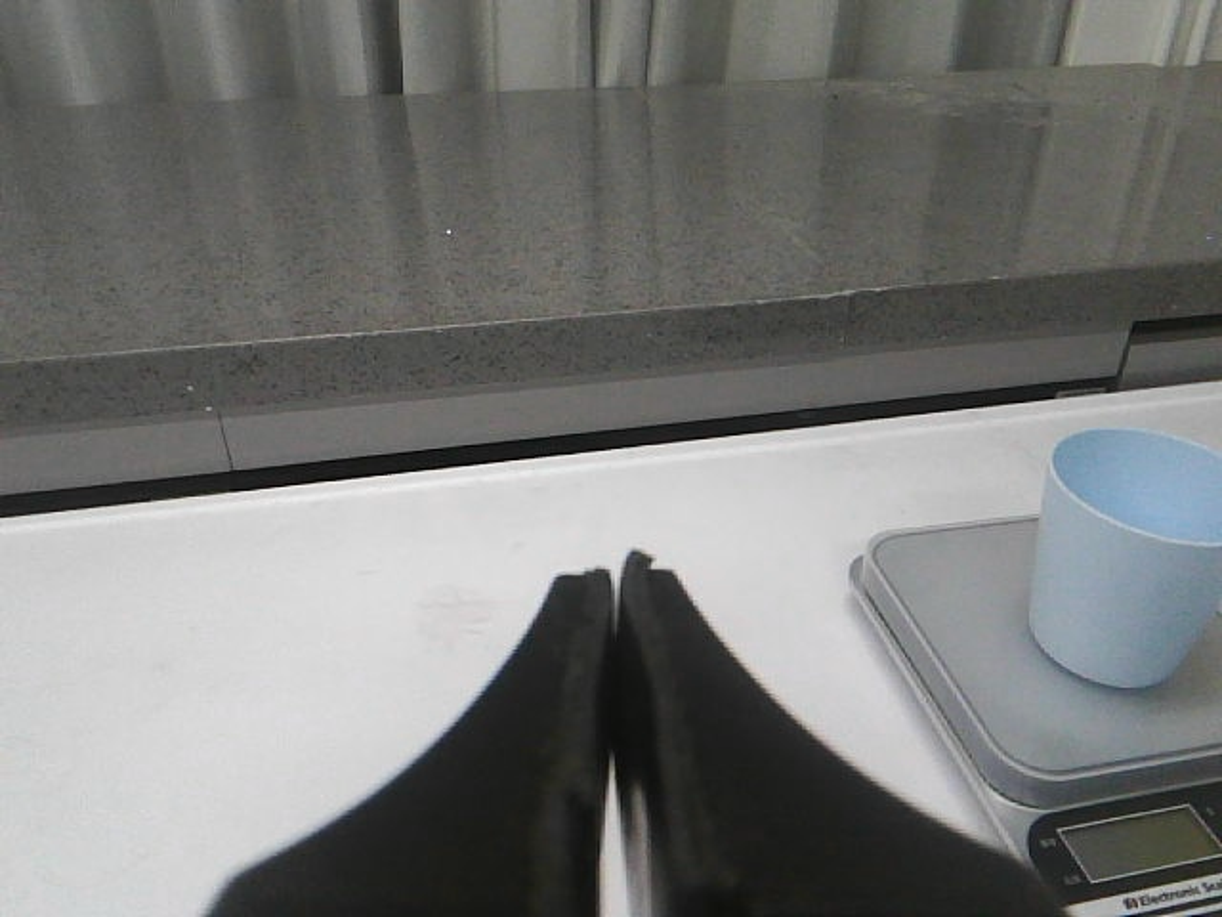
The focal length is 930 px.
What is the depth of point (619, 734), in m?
0.105
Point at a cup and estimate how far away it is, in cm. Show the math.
Position in the image: (1127, 581)
Opposite edges: (1118, 686), (1141, 430)
Size in pixels = √((1141 - 1118)² + (686 - 430)²) = 257 px
Physical size ≈ 10.2 cm
Depth = focal length × physical size / size in pixels = 930 × 10.2 / 257 = 36.9 cm
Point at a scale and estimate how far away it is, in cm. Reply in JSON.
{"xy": [1096, 782], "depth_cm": 34.6}
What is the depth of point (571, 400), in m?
0.575
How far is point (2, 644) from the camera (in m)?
0.446
